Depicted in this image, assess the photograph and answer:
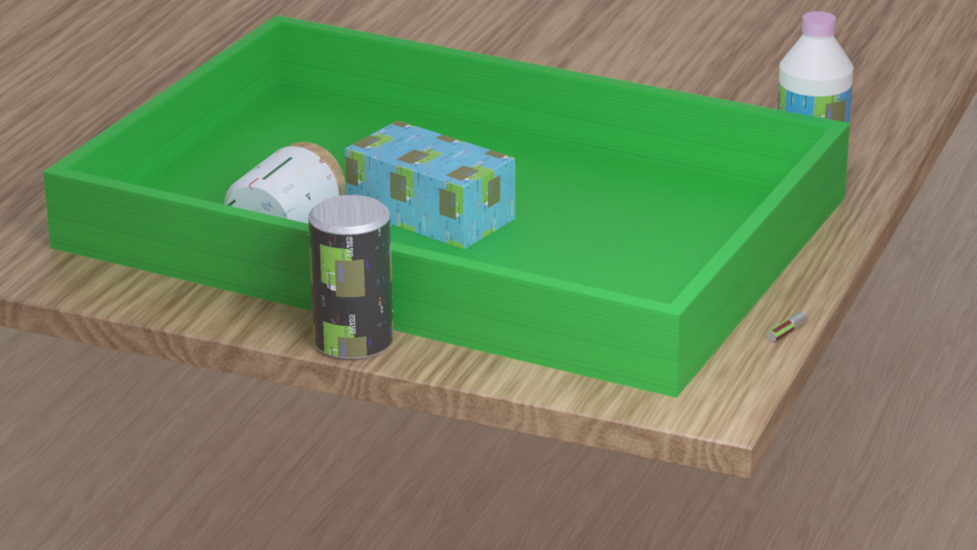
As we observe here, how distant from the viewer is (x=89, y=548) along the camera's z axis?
3009mm

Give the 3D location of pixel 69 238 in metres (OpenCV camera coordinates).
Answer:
(-0.369, -0.032, 2.284)

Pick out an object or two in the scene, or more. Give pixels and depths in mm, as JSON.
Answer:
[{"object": "can", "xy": [351, 276], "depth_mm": 2078}]

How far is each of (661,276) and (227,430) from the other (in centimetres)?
112.5

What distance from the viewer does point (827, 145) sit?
2302 millimetres

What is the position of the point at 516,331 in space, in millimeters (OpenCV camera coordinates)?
(23, 46, 2106)

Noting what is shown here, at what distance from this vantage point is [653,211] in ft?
7.706

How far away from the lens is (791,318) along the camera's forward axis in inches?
84.87

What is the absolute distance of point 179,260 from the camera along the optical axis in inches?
88.07

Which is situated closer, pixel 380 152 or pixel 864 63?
pixel 380 152

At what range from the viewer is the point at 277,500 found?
3097 millimetres

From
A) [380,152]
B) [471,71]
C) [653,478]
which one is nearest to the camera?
[380,152]

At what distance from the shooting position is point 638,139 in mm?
2437

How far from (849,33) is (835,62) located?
1.251 feet

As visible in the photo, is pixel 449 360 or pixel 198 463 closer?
pixel 449 360

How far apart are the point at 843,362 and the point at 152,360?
90.3cm

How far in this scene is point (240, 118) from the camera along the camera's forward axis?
253.1 cm

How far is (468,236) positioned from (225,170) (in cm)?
27.9
